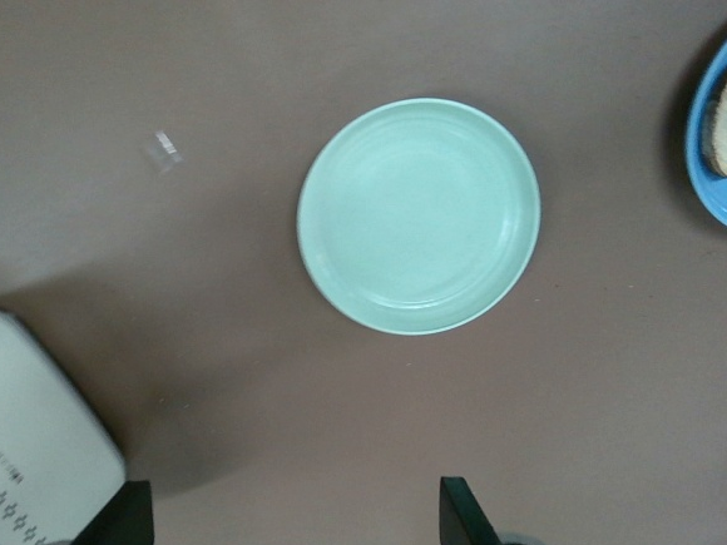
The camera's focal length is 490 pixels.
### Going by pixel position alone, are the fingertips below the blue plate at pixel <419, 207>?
yes

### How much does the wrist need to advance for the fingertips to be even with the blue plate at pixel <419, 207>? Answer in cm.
around 26.7 cm

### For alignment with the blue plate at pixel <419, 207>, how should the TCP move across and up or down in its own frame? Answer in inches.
3.4 in right; 4.9 in up

